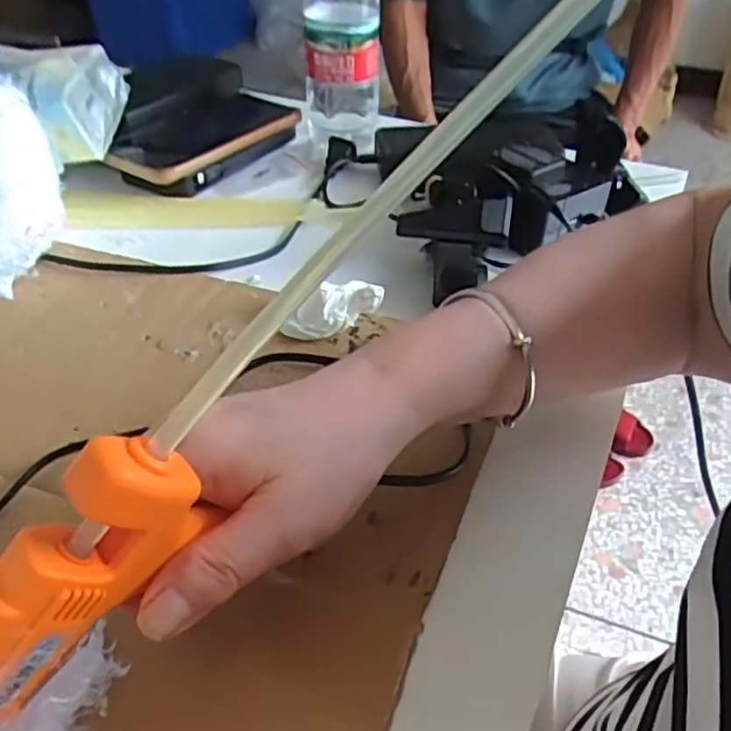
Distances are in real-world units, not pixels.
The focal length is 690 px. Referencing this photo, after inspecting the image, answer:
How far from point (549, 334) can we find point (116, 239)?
1.201 feet

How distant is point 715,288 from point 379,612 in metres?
0.201

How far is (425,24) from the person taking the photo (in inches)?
51.96

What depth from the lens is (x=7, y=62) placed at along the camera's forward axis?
0.550 meters

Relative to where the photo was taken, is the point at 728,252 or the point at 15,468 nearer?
the point at 728,252

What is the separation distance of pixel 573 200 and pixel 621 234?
0.584ft

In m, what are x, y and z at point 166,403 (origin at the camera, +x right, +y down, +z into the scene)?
(-0.109, 0.022, 0.380)

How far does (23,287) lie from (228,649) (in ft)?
1.013

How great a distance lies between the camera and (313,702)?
248mm

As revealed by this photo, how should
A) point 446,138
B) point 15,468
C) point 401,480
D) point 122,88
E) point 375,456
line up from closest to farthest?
point 446,138 → point 375,456 → point 401,480 → point 15,468 → point 122,88

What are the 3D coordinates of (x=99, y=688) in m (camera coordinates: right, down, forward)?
(-0.097, 0.117, 0.244)

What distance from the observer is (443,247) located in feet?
1.507

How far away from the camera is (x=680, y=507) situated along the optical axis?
1.307 meters

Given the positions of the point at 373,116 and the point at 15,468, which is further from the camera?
the point at 373,116

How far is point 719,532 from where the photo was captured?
0.248 m

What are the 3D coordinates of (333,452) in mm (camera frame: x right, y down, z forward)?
(-11, 31, 236)

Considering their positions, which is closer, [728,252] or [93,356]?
[728,252]

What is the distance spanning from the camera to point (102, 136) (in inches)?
21.56

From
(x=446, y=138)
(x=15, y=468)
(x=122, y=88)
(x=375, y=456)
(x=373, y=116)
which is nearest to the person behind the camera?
(x=446, y=138)

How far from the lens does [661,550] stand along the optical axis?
122.9 centimetres

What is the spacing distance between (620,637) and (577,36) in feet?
3.489

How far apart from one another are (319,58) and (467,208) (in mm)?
236

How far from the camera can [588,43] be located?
1.375 meters
